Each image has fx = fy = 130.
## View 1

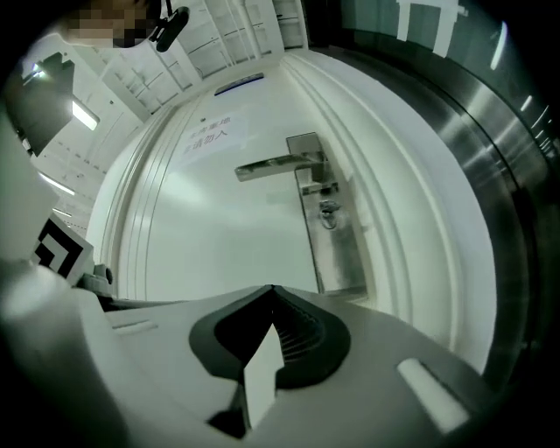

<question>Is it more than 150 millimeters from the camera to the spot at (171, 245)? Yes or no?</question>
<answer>Yes</answer>
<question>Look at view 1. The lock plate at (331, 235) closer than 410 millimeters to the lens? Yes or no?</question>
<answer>Yes</answer>
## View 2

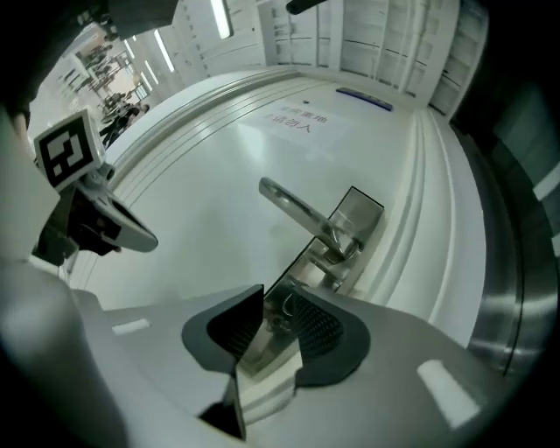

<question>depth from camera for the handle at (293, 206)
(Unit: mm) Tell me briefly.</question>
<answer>About 137 millimeters.</answer>
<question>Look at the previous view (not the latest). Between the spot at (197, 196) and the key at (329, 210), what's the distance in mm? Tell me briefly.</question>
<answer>About 289 millimeters, straight-line.</answer>
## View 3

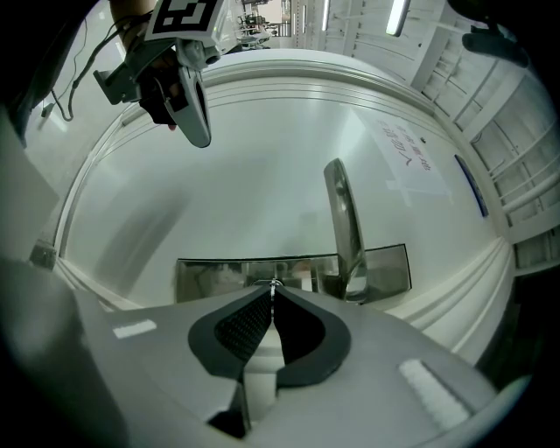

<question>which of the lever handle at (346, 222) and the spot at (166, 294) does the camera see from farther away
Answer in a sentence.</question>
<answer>The spot at (166, 294) is the farther one.</answer>
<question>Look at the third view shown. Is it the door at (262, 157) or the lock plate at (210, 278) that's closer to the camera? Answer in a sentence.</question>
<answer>The lock plate is in front.</answer>
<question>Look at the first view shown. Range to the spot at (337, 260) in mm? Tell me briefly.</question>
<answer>Maybe 176 millimeters.</answer>
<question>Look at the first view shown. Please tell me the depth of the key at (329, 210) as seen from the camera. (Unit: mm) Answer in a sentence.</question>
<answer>I'd estimate 194 millimeters.</answer>
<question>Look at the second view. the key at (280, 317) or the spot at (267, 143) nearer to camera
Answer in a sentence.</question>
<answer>The key at (280, 317) is closest.</answer>
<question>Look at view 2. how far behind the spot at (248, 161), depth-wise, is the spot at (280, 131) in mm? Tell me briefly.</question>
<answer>Roughly 41 millimeters.</answer>
